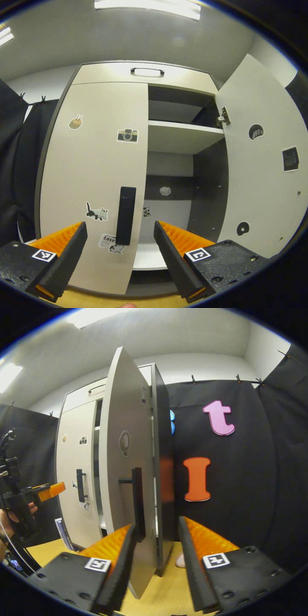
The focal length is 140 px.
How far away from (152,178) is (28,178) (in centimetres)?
85.0

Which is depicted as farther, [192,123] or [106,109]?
[192,123]

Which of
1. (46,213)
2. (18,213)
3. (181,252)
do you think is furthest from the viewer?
(18,213)

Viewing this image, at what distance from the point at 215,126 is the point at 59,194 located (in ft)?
1.666

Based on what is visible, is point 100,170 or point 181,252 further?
point 100,170

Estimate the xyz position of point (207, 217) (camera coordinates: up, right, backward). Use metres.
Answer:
(-0.250, 0.206, -0.415)

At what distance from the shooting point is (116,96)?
34.6cm

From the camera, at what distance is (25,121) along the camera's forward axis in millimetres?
724

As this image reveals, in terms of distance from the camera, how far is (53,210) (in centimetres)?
23.2

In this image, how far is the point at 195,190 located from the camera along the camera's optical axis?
570 mm

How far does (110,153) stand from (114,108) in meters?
0.140

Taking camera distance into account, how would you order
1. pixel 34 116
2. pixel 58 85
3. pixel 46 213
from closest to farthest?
pixel 46 213, pixel 34 116, pixel 58 85

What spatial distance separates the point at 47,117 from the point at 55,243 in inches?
43.48

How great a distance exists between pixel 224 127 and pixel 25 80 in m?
2.804

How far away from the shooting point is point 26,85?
1.179m

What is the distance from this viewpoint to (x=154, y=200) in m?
0.574

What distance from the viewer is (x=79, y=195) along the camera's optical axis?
0.256 meters

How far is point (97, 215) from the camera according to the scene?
0.251 metres

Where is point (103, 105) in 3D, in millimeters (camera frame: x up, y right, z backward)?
(152, -130, -332)

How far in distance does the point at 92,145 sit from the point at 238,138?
36.2 cm

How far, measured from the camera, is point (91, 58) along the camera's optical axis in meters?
1.391

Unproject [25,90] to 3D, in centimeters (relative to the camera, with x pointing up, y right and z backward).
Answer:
(116.7, -183.7, -115.5)

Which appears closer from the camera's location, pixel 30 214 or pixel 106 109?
pixel 106 109
